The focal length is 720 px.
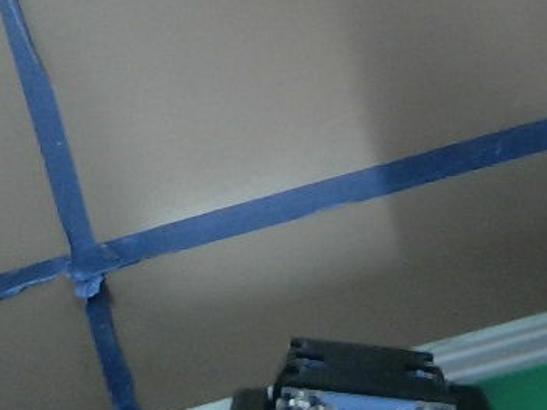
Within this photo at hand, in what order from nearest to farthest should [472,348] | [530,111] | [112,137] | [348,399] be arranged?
[348,399], [472,348], [530,111], [112,137]

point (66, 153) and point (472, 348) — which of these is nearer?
point (472, 348)

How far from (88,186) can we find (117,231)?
0.061 feet

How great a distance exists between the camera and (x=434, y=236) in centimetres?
23.8

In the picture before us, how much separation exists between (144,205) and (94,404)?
7.4 centimetres

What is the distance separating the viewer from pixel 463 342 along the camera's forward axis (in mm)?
183

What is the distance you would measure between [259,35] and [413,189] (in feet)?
0.236

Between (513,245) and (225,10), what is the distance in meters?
0.122

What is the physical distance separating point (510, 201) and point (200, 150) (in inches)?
4.09

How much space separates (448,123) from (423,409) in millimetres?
112

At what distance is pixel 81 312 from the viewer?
0.848ft

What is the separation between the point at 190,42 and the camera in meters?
0.241

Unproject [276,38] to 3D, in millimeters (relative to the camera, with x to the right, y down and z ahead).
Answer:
(1, -55, 237)

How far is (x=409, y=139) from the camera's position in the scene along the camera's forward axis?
23.5cm

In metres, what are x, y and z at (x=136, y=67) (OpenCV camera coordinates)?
(-0.046, -0.046, 0.245)

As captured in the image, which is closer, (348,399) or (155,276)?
(348,399)

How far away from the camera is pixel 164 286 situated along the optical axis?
25.3 cm

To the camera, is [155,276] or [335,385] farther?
[155,276]

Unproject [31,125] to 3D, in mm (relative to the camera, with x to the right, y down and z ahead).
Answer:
(-83, -28, 253)

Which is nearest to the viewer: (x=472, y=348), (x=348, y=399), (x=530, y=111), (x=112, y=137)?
(x=348, y=399)

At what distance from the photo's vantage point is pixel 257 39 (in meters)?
0.238

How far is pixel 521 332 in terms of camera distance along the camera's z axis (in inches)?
6.92

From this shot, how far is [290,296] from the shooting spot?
24.8 centimetres
